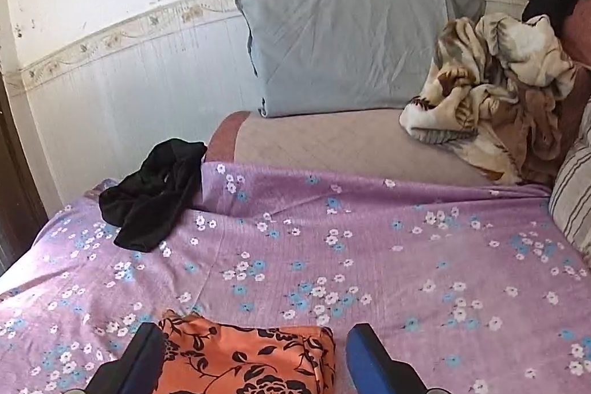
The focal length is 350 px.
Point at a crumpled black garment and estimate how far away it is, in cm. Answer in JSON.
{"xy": [155, 193], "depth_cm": 86.9}
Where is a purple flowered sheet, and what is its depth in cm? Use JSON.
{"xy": [418, 265], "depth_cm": 56.7}
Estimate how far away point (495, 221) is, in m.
0.617
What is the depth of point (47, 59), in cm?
106.0
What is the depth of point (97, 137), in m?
1.191
